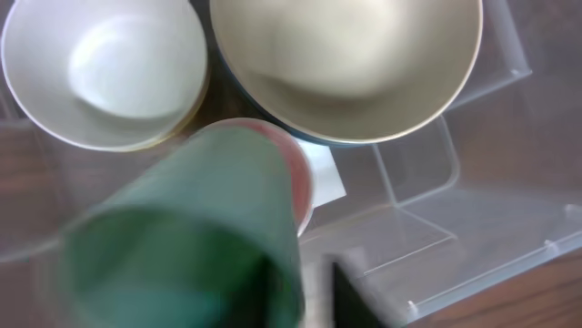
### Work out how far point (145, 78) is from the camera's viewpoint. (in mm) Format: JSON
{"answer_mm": 228}

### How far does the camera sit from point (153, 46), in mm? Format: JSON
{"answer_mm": 228}

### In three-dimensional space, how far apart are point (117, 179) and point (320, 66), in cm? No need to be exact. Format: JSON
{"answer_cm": 19}

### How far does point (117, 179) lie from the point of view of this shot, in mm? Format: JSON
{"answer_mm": 245}

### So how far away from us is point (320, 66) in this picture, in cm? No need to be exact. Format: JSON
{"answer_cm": 24}

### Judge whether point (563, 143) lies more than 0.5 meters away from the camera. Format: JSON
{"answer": false}

